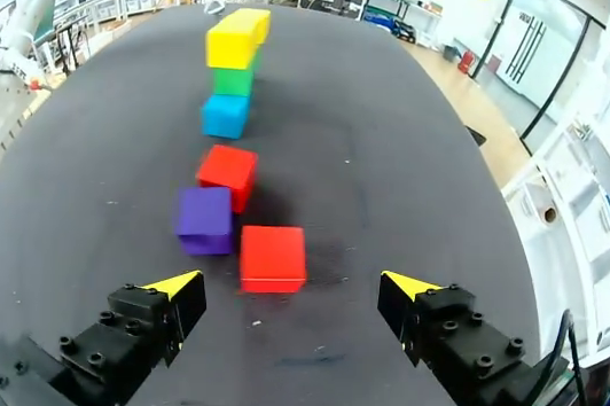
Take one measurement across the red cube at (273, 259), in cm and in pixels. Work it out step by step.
True span ≈ 3.3 cm
Edge pixels: (240, 259), (305, 259)
Span in pixels = 305 - 240 = 65 px
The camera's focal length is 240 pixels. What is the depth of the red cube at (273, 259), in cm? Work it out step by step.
Distance from the camera = focal length * true span / span in pixels = 240 * 3.3 / 65 = 12.2 cm
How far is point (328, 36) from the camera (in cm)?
41.7
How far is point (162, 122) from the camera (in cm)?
20.2
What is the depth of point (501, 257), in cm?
17.5
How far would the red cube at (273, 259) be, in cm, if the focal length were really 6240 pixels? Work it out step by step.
Distance from the camera = focal length * true span / span in pixels = 6240 * 3.3 / 65 = 316.8 cm
